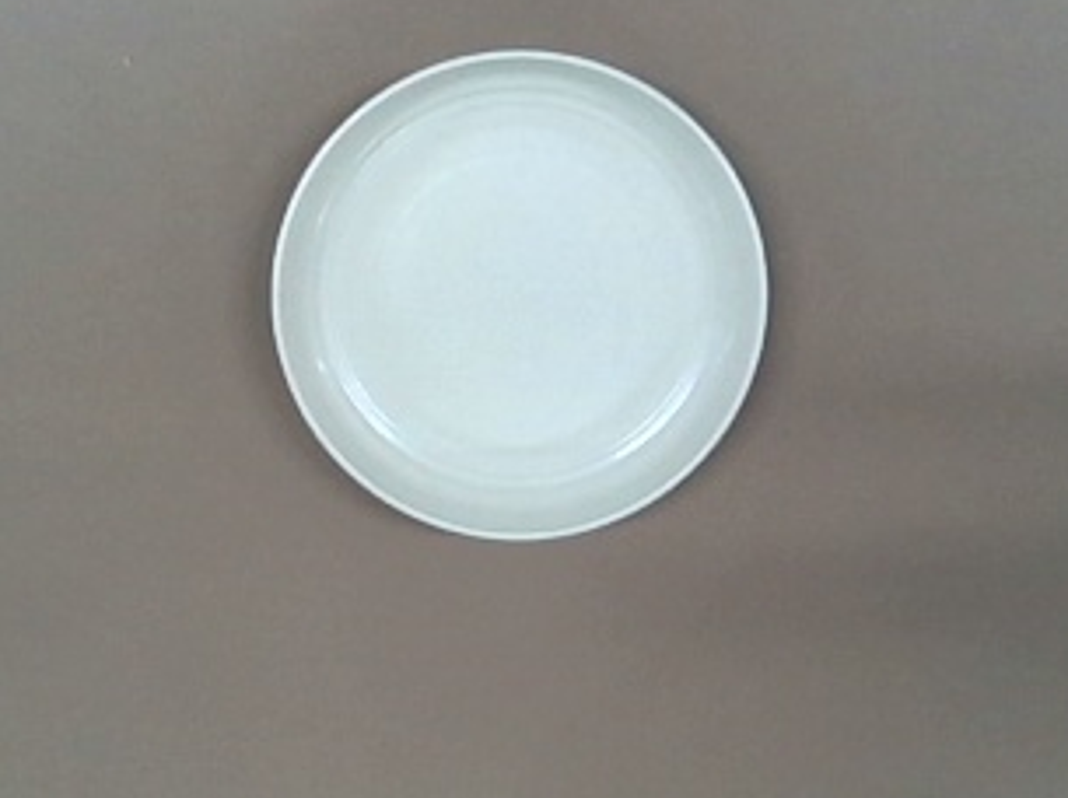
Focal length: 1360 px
(1) Am I right that the beige plate is wider than 0.16 meters? Answer yes or no.
Solution: Yes
(2) depth from camera for the beige plate
(in m) Leave out the unit.
Solution: 0.563
